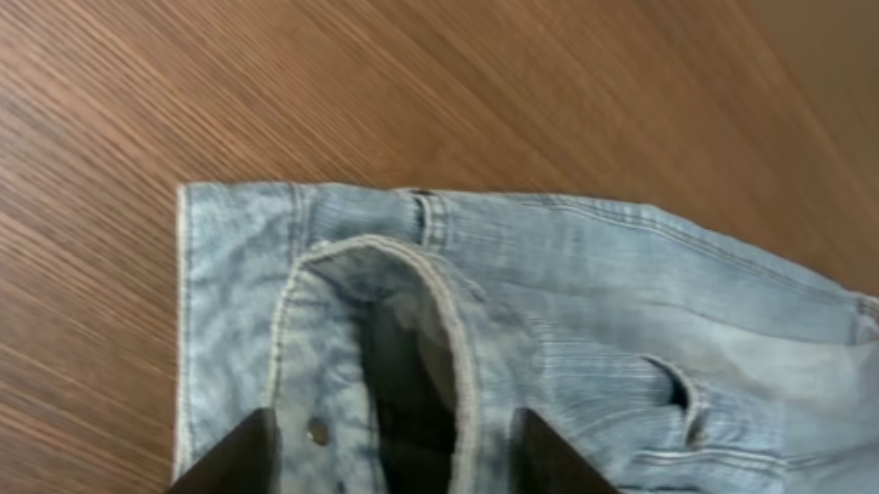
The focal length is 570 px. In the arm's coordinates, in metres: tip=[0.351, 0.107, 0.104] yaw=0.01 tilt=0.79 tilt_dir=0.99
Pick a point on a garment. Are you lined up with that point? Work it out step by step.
Garment: at (559, 280)
Where the gripper would land if it went straight down: (234, 386)
Offset right in the picture ≈ 0.154 m
Offset up in the picture ≈ 0.045 m
Picture right, in the arm's axes = (cos(yaw), sin(yaw)) = (cos(0.01), sin(0.01)) = (1.000, 0.010)
Picture up, in the arm's axes = (-sin(yaw), cos(yaw)) = (-0.010, 1.000)
Move = offset right · picture right + offset up · picture up = 0.154 · (1.000, 0.010) + 0.045 · (-0.010, 1.000) = (0.154, 0.047) m
Target = tip + move = (0.351, 0.107) + (0.154, 0.047) = (0.505, 0.154) m
Distance to move = √(0.154² + 0.047²) = 0.161 m
Lined up (within 0.02 m)? 0.161 ≥ 0.02, so no
